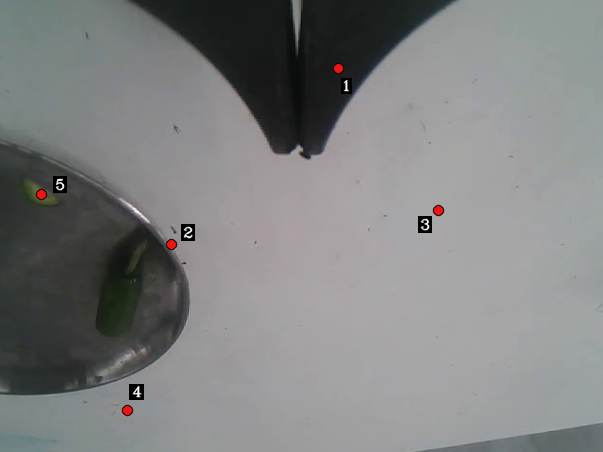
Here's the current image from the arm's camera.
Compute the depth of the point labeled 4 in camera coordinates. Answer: 48.1 cm
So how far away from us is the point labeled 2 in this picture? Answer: 31.7 cm
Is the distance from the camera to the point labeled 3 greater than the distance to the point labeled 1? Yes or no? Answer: Yes
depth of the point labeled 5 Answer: 27.3 cm
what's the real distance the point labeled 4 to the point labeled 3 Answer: 37.3 cm
